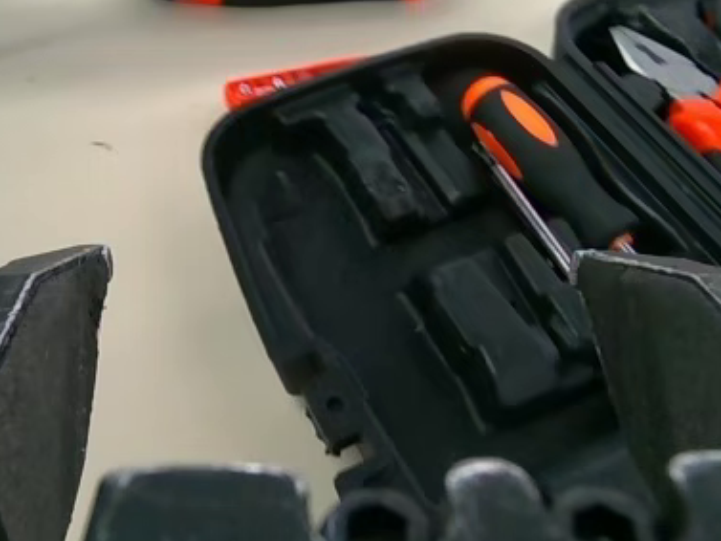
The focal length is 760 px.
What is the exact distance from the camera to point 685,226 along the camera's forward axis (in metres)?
0.25

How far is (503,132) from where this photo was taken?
0.28 metres

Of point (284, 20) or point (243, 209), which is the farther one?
point (284, 20)

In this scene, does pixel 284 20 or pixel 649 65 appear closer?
pixel 649 65

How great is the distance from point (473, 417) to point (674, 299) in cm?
15.0

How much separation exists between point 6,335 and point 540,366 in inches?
7.05

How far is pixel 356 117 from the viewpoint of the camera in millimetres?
275

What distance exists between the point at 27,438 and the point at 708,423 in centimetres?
6.4

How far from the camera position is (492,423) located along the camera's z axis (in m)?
0.22

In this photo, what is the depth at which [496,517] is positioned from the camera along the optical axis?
0.166ft

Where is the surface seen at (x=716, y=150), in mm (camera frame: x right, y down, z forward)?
(120, -41, 266)

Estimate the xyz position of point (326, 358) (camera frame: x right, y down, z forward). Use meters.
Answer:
(-0.010, 0.024, 0.217)

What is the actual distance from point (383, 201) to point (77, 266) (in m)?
0.18

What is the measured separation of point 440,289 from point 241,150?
88mm

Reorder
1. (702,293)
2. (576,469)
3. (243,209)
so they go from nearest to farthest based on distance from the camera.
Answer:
(702,293) → (576,469) → (243,209)

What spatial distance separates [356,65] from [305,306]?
0.10 meters

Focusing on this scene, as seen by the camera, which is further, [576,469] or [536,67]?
[536,67]

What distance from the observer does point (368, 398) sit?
0.23 m

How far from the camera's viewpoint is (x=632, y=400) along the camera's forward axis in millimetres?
93

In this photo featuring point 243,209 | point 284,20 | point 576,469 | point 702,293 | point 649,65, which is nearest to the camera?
point 702,293

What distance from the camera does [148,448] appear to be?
0.22m

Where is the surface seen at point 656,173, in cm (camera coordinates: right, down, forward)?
(9.7, -3.3, 25.9)

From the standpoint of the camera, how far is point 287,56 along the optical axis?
331mm
